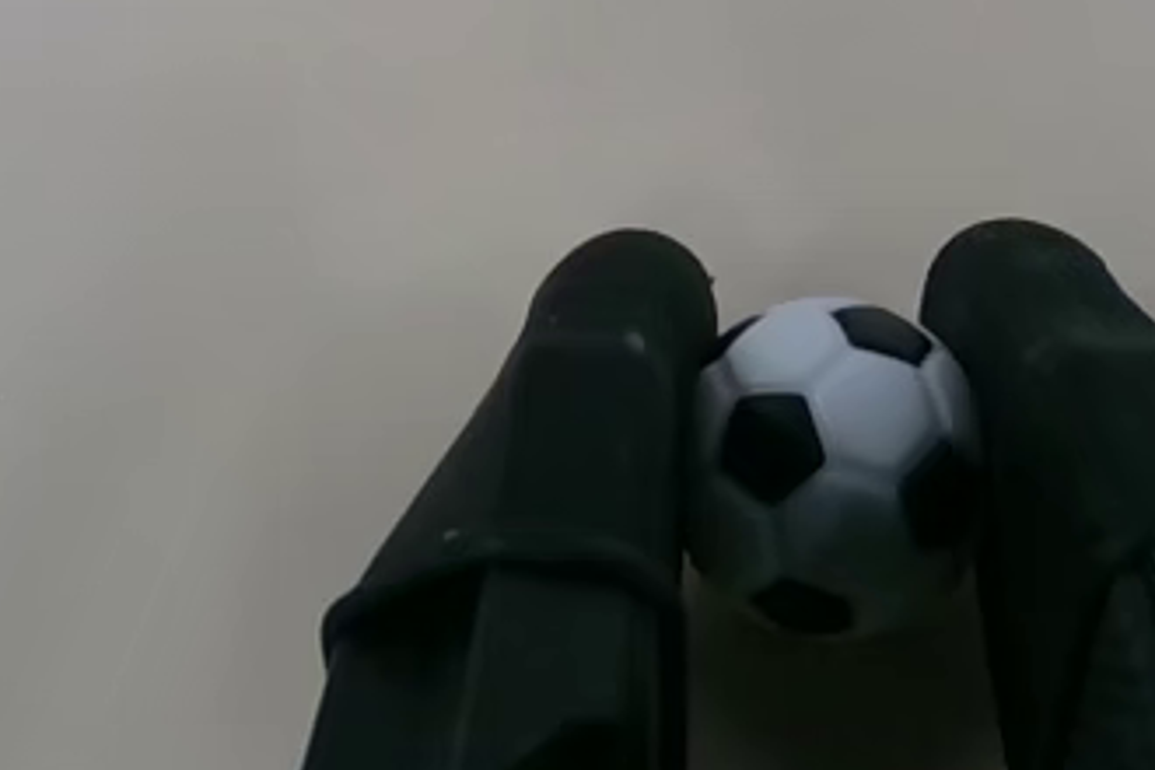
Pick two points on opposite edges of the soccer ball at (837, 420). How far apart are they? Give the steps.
Real span ≈ 2.0 cm
Edge pixels: (824, 635), (845, 300)
Apparent span = √((845 - 824)² + (635 - 300)²) = 336 px
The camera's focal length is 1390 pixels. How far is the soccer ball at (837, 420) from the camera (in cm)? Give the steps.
Distance = focal length · real span / apparent span = 1390 · 2.0 / 336 = 8.3 cm
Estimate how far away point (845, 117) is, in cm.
12.8
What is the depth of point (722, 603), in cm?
9.3
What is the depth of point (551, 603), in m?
0.062
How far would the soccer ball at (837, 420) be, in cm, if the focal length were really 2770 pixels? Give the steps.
Distance = focal length · real span / apparent span = 2770 · 2.0 / 336 = 16.5 cm
